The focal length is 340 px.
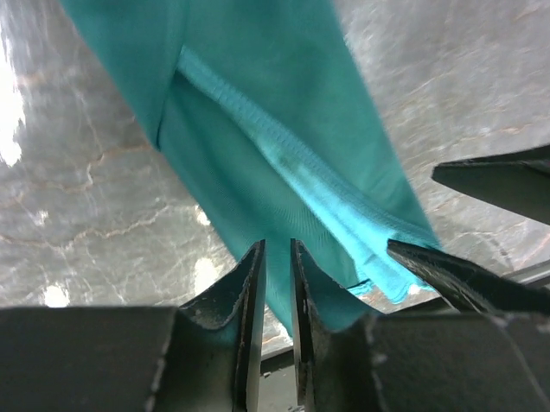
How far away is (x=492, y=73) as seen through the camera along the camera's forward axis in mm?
212

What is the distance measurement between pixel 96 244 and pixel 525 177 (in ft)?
0.590

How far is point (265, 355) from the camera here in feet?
0.812

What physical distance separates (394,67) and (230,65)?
9.1 centimetres

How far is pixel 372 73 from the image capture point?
172 mm

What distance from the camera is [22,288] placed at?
146mm

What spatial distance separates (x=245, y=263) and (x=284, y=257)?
0.256ft

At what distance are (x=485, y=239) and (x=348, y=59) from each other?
247mm

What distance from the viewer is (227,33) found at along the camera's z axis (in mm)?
132

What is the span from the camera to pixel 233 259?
0.190m

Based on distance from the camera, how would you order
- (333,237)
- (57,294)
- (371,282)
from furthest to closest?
1. (371,282)
2. (333,237)
3. (57,294)

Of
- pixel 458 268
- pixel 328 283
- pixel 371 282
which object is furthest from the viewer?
pixel 371 282

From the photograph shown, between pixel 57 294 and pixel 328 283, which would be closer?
pixel 328 283

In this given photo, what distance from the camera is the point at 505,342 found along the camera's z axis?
0.103 feet

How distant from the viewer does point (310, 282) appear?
0.098 metres

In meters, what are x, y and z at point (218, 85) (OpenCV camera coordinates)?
(-0.023, -0.048, 0.136)

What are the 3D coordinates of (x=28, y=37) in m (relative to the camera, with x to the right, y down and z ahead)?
(-0.079, -0.054, 0.109)

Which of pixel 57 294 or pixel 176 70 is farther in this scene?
pixel 57 294

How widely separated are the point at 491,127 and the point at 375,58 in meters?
0.126

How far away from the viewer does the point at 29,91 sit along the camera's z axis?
0.379 ft

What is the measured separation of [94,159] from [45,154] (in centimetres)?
1.6

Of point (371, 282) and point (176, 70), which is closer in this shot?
point (176, 70)

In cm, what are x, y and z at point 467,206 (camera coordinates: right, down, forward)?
(15.7, 0.1, 27.2)
